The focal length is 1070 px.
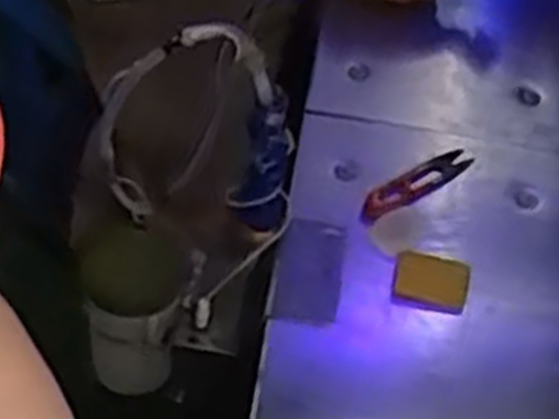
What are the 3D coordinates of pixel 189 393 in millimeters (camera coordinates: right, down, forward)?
(-70, 143, 823)

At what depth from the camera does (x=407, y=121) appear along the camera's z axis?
2.788ft

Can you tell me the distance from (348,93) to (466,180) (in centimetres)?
12.4

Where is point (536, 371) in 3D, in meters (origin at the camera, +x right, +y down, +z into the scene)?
(0.184, 0.116, 0.770)

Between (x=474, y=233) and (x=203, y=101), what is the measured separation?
274 mm

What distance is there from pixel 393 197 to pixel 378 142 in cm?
5.4

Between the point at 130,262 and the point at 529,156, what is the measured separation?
32.1 cm

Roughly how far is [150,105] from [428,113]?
0.820 ft

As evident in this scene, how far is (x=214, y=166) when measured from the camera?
0.946 metres

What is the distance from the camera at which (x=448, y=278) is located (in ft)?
2.461

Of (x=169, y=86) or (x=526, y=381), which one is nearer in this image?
(x=526, y=381)

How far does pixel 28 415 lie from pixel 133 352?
457 mm

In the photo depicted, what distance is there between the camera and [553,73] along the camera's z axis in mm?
886

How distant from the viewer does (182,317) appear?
79.6 centimetres

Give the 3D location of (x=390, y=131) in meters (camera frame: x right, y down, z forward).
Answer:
(0.086, -0.060, 0.840)

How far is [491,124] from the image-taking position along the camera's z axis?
33.64 inches

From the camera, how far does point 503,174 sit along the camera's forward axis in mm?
826

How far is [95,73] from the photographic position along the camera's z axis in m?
1.129

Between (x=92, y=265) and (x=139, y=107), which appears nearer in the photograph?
(x=92, y=265)

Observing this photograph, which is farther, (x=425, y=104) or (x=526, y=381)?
(x=425, y=104)

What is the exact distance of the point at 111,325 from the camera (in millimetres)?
782

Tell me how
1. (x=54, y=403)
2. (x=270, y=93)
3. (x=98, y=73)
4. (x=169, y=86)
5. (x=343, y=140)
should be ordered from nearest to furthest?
(x=54, y=403), (x=270, y=93), (x=343, y=140), (x=169, y=86), (x=98, y=73)

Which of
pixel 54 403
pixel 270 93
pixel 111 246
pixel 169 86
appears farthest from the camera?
pixel 169 86
